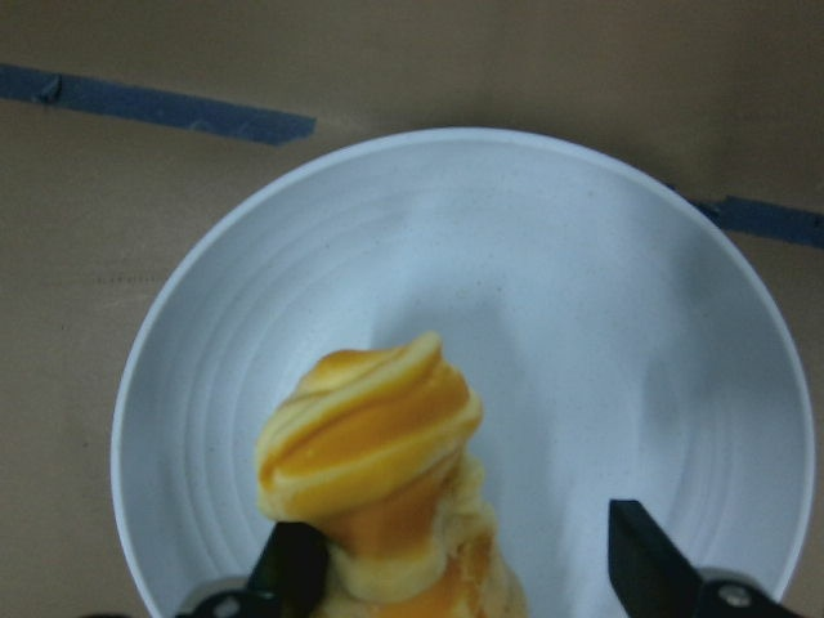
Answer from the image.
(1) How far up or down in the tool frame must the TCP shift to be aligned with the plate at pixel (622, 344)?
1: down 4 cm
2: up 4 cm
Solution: 2
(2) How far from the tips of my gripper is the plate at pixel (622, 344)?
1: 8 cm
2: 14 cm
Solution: 1
